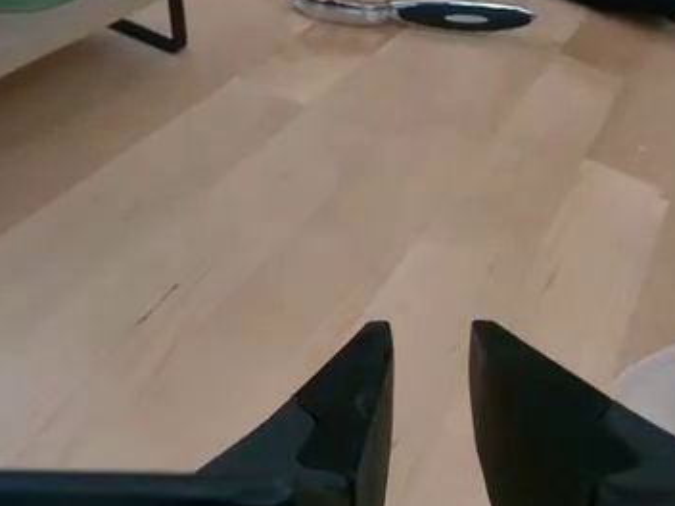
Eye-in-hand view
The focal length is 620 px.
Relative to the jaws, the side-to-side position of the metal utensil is 3.6 cm right.
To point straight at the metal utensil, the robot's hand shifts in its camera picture up.
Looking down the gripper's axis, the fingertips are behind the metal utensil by 33.1 cm.
